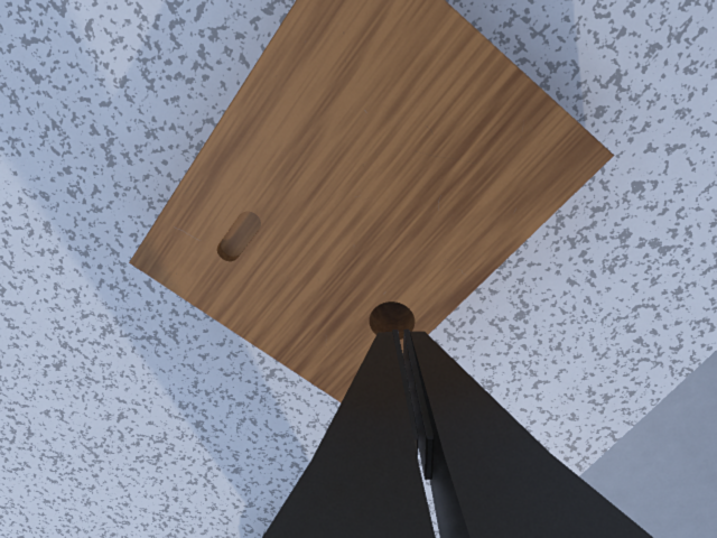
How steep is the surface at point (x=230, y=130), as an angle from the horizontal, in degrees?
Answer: 0 degrees
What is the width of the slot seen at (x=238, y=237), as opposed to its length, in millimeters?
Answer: 9 mm
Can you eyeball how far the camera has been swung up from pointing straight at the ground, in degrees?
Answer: 26 degrees
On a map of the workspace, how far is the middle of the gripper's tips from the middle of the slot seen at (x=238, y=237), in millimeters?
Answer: 64 mm
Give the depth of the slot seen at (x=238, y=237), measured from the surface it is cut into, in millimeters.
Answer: 5 mm
